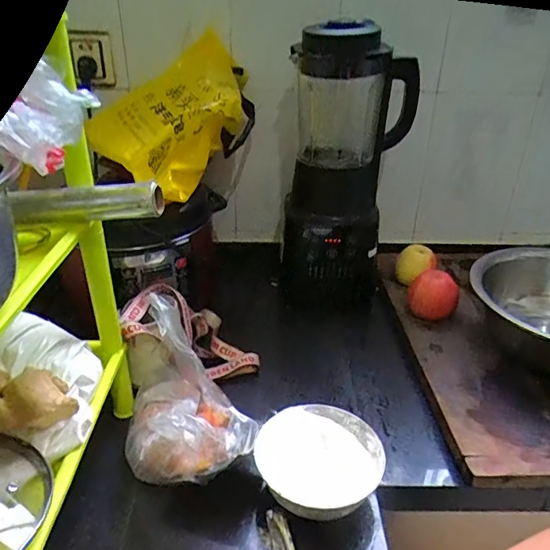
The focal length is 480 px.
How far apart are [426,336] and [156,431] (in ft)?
1.587

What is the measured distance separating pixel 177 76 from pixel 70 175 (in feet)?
1.390

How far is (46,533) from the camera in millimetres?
415

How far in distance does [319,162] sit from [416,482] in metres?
0.528

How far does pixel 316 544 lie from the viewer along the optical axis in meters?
0.524

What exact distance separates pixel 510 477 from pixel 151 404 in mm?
438

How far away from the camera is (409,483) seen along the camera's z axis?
58.6cm

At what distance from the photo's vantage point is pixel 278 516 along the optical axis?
0.540 m

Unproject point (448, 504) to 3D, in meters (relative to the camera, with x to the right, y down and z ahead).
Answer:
(0.215, 0.285, 0.596)

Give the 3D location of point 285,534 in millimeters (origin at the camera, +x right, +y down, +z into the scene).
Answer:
(12, 285, 526)

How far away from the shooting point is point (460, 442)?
60.5cm

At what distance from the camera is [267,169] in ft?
3.461

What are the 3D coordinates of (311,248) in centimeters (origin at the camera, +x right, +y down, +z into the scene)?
(6.9, -5.1, 91.9)

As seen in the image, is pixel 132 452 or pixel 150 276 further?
pixel 150 276

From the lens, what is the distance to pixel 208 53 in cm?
84.7

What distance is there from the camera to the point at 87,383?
1.751 ft

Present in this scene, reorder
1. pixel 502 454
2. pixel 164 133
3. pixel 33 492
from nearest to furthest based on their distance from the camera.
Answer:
pixel 33 492 → pixel 502 454 → pixel 164 133

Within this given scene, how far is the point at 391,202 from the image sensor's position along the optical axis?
4.070 feet

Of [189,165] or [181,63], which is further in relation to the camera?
[181,63]

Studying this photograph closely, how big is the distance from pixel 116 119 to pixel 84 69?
176mm

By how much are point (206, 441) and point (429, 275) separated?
51.6cm

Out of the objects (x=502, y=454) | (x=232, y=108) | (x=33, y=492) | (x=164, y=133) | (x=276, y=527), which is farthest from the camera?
(x=232, y=108)

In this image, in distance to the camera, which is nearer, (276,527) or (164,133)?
(276,527)
